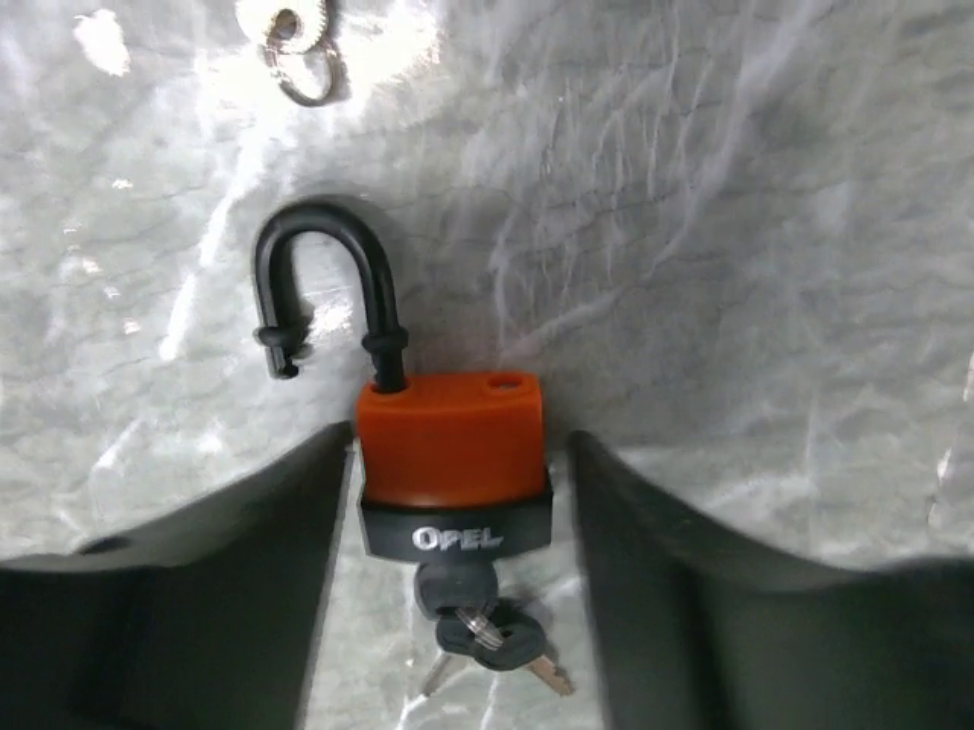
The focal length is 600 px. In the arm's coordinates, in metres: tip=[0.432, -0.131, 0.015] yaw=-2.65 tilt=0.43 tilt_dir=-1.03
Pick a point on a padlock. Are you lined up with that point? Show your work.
Padlock: at (458, 485)
Going straight down, the gripper lands at: (461, 439)
Gap right in the image: about 0.000 m
Gap up in the image: about -0.001 m
Image right, in the arm's axes = (cos(yaw), sin(yaw)) = (cos(-2.65), sin(-2.65)) = (-0.882, -0.472)
Image up, in the arm's axes = (-sin(yaw), cos(yaw)) = (0.472, -0.882)
Move = gap right * image right + gap up * image up = 0.000 * (-0.882, -0.472) + (-0.001) * (0.472, -0.882) = (0.000, 0.001) m
New position = tip + move = (0.432, -0.131) + (0.000, 0.001) = (0.432, -0.130) m
Distance to move = sqrt(0.000^2 + 0.001^2) = 0.001 m
Lined up (within 0.02 m)? 0.001 < 0.02, so yes
